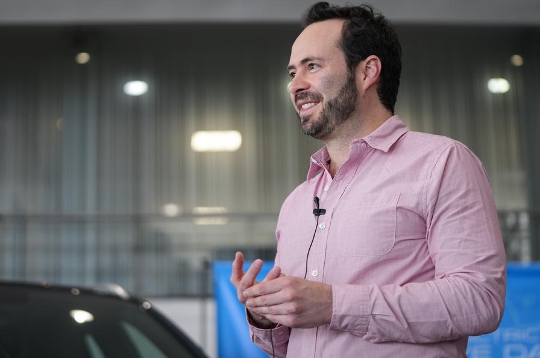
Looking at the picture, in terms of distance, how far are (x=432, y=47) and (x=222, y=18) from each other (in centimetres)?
312

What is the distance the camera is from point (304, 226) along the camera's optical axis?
1.42 meters

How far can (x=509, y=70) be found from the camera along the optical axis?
30.4 feet

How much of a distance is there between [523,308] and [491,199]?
174 cm

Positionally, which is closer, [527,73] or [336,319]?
[336,319]

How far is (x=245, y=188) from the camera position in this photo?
8.90 m

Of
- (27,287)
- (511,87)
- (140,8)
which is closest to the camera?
(27,287)

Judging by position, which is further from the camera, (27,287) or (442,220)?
(27,287)

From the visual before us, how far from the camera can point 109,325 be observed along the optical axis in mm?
2193

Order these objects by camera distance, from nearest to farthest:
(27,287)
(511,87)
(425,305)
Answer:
(425,305), (27,287), (511,87)

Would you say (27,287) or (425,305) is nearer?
(425,305)

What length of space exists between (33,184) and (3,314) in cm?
714

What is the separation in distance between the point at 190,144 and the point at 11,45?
9.29 ft

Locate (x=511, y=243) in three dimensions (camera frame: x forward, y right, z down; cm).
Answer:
(866, 321, 85)

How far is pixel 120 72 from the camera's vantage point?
29.5 ft

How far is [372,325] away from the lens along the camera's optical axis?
3.85 ft

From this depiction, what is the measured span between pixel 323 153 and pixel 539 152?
333 inches

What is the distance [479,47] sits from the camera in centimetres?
923

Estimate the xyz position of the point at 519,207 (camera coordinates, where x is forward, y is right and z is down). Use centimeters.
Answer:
(900, 344, 40)

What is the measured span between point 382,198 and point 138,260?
7767 millimetres

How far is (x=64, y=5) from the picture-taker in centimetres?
770

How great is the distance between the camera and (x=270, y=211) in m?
8.84

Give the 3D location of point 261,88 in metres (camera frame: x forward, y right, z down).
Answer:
(9.11, -0.11, -1.26)
